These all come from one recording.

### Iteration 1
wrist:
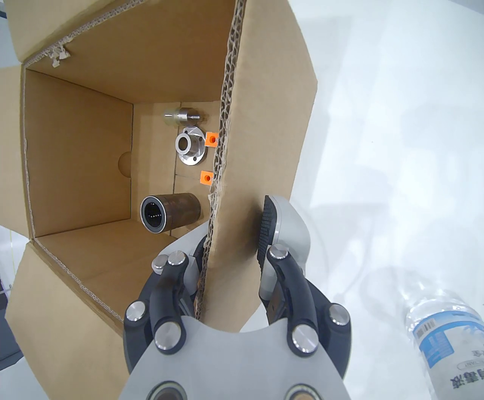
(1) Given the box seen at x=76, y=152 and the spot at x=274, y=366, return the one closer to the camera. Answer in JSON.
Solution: {"answer": "spot at x=274, y=366"}

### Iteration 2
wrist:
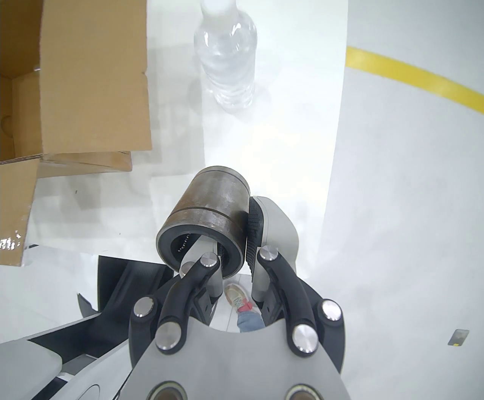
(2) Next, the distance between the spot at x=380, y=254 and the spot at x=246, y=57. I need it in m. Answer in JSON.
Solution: {"answer_m": 1.076}
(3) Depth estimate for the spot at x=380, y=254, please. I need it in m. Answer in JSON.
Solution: {"answer_m": 0.897}
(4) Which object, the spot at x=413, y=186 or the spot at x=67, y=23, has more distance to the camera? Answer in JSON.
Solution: {"answer": "spot at x=413, y=186"}

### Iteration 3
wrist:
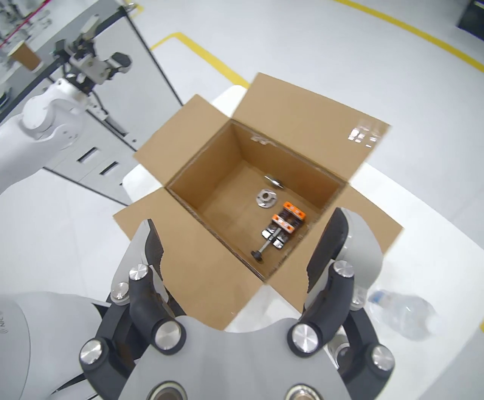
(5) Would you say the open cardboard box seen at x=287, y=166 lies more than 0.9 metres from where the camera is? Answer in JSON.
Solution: {"answer": false}
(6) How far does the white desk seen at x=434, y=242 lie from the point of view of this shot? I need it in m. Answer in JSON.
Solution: {"answer_m": 0.391}

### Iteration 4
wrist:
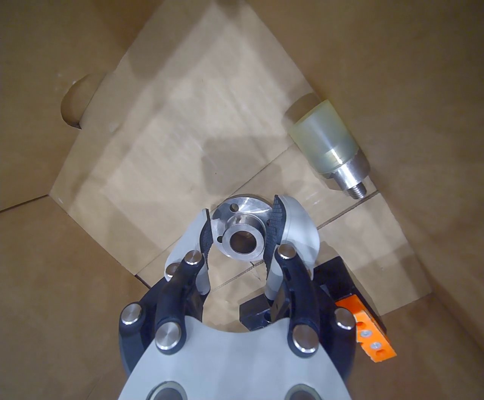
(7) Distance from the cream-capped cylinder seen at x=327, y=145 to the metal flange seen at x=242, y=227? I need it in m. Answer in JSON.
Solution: {"answer_m": 0.065}
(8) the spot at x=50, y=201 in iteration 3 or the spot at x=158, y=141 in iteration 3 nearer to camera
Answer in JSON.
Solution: {"answer": "spot at x=158, y=141 in iteration 3"}
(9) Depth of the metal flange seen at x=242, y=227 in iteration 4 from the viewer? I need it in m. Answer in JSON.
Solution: {"answer_m": 0.111}
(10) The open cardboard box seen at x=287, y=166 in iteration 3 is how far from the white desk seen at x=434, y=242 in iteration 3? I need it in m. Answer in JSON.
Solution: {"answer_m": 0.372}
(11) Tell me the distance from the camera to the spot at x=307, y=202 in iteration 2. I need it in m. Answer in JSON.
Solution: {"answer_m": 0.333}
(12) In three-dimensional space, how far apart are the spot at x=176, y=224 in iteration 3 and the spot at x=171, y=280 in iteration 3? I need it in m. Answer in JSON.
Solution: {"answer_m": 0.097}
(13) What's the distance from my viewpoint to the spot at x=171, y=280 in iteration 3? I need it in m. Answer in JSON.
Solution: {"answer_m": 0.298}
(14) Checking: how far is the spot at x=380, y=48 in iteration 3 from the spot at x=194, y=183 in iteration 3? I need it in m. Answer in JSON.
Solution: {"answer_m": 2.132}
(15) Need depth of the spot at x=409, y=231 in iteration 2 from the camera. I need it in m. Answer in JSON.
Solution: {"answer_m": 0.888}
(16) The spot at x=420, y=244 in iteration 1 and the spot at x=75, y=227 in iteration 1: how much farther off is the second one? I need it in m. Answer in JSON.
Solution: {"answer_m": 0.108}
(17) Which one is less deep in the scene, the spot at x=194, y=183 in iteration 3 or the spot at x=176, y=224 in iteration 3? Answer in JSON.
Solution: {"answer": "spot at x=176, y=224 in iteration 3"}
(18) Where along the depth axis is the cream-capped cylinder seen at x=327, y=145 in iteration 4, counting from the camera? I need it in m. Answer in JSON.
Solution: {"answer_m": 0.094}
